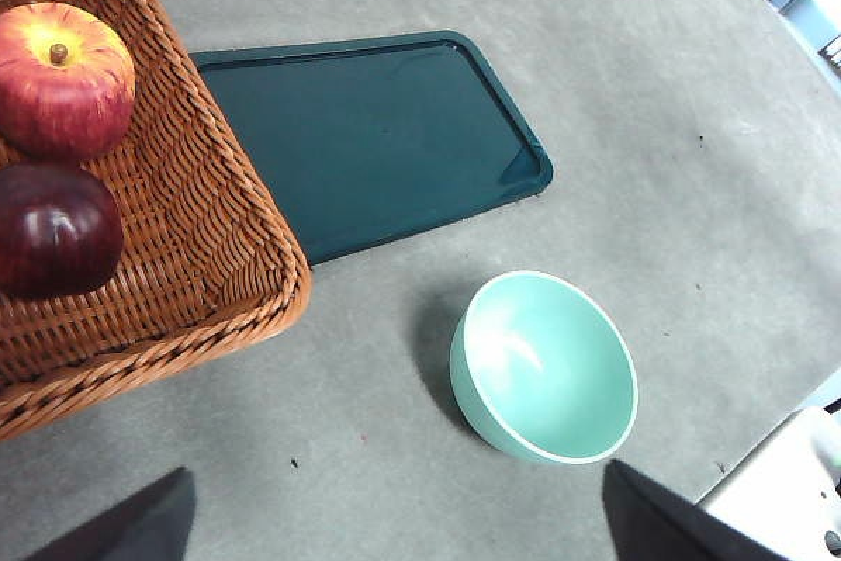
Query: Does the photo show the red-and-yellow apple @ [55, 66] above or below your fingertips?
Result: above
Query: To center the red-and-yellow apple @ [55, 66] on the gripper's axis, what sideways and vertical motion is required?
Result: left by 16.2 cm, up by 8.1 cm
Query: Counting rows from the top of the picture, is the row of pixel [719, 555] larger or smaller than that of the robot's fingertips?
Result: larger
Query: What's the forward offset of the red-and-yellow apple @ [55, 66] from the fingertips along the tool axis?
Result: around 21.7 cm
